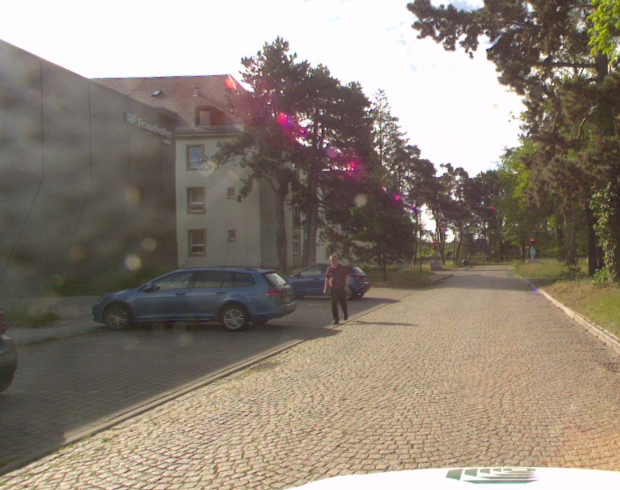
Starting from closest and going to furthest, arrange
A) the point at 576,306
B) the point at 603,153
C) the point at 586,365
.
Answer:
the point at 586,365
the point at 576,306
the point at 603,153

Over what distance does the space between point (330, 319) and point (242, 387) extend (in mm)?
8374

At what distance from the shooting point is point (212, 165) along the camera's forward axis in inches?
1952

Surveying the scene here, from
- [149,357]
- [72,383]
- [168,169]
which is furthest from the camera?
[168,169]

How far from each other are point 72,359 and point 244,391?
4483 millimetres

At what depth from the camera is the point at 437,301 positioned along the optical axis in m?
19.4

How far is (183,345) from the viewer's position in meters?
11.7

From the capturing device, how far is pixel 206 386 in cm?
813

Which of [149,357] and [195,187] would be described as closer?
[149,357]

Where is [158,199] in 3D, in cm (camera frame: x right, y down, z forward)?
(-787, -248, 3549)

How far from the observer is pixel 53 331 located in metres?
14.6

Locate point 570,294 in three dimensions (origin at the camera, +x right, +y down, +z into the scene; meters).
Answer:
(8.76, 1.68, 17.18)

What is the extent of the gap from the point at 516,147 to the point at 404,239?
29.8ft

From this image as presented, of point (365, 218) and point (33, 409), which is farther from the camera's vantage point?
point (365, 218)

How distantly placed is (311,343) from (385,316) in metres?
4.52

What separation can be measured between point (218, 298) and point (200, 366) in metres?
4.39

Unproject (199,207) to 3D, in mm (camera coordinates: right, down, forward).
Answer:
(-8641, -3177, 53131)

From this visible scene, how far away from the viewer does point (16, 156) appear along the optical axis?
26.7 meters

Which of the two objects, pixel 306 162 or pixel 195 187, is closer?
pixel 306 162

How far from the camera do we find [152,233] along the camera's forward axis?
113 ft

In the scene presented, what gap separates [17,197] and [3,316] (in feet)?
66.2

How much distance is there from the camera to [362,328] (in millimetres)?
12837

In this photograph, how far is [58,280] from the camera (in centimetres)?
2801
